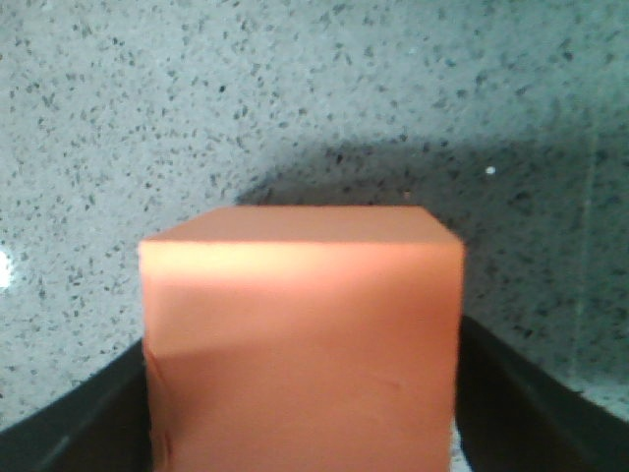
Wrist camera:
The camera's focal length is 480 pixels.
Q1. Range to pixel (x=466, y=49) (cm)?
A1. Pixel (x=466, y=49) sits about 13.8 centimetres away.

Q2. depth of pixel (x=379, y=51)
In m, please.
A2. Estimated at 0.143 metres.

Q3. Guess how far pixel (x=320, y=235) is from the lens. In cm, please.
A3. The camera is 9.5 centimetres from pixel (x=320, y=235).

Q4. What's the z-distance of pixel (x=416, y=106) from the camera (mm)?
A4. The camera is 143 millimetres from pixel (x=416, y=106).

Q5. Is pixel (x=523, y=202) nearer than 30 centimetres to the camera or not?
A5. Yes.

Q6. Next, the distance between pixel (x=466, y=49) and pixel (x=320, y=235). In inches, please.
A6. That's roughly 3.1 inches.

